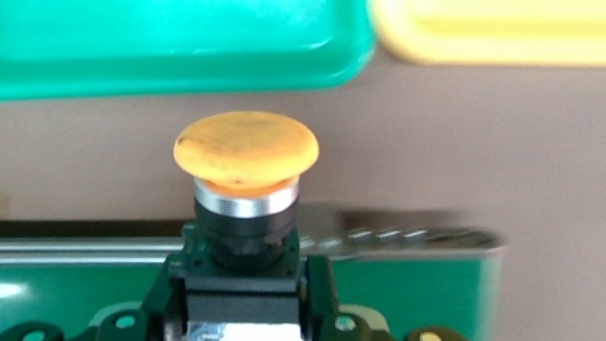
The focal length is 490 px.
**Question:** How much jaw opening does the yellow-capped button require? Reply in plain English.
**Answer:** Close to 39 mm.

